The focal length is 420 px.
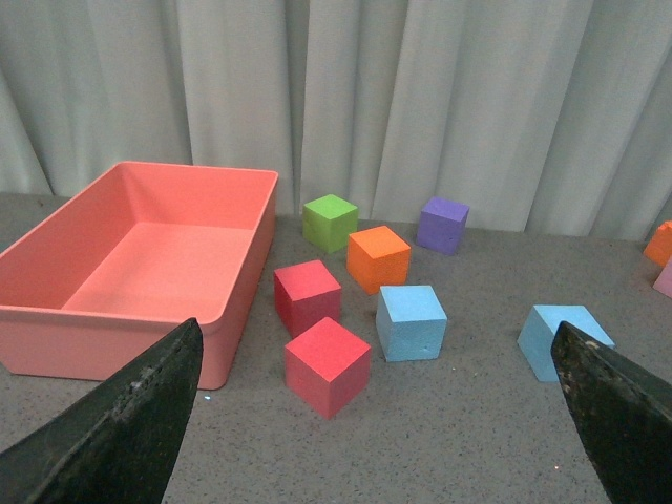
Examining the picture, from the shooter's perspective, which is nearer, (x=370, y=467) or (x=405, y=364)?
(x=370, y=467)

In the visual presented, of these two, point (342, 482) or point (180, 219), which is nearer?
point (342, 482)

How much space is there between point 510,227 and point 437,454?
1.539 ft

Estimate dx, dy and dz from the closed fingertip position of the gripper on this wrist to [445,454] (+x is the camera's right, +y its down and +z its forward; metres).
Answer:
(0.089, 0.153, 0.269)

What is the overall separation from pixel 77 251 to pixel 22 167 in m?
0.312

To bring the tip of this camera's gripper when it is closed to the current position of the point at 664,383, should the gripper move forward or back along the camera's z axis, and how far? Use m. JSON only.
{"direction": "back", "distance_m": 0.025}

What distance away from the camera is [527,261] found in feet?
2.123

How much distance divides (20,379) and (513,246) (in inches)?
26.71

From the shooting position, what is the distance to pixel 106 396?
71 mm

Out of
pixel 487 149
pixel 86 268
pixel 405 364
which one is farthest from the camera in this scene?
pixel 487 149

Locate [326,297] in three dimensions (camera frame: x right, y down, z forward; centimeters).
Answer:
(-1.0, 4.4, 46.5)

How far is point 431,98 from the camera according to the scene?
599mm

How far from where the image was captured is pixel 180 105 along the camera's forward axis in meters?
0.664

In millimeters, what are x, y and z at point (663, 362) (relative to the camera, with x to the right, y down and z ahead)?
(379, 121, 481)

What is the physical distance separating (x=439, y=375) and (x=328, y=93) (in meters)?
0.411

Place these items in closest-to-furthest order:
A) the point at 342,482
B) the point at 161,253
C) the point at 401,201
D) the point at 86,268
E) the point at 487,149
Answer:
the point at 342,482 → the point at 86,268 → the point at 161,253 → the point at 487,149 → the point at 401,201

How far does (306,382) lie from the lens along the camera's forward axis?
0.391 m

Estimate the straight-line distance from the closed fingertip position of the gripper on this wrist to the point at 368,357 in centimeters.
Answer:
30.8

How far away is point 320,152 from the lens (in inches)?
25.76

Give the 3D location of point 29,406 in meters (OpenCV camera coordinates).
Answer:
(-0.286, 0.139, 0.388)

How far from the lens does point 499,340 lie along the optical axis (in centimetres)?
49.7

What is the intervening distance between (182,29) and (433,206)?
0.441 meters

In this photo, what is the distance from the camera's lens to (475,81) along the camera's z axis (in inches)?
23.66

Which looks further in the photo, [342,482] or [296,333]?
[296,333]

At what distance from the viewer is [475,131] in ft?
2.095

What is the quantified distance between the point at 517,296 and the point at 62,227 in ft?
1.918

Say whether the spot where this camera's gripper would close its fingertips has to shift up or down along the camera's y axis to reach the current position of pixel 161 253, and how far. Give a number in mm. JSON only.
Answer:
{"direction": "up", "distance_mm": 28}
